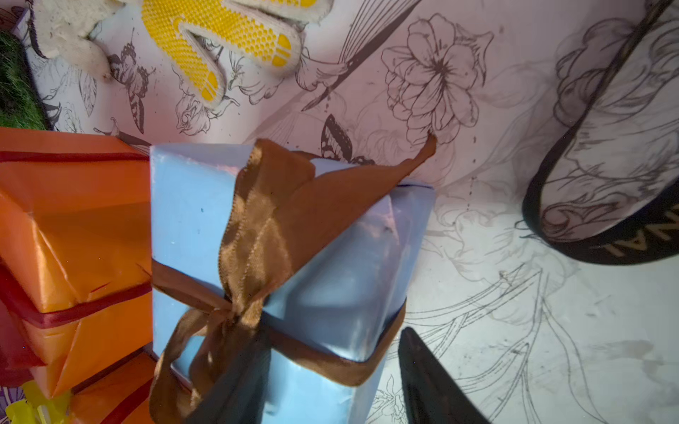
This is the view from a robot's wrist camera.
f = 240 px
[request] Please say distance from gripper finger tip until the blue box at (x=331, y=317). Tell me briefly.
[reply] The blue box at (x=331, y=317) lies roughly 0.7 in from the fingertips.
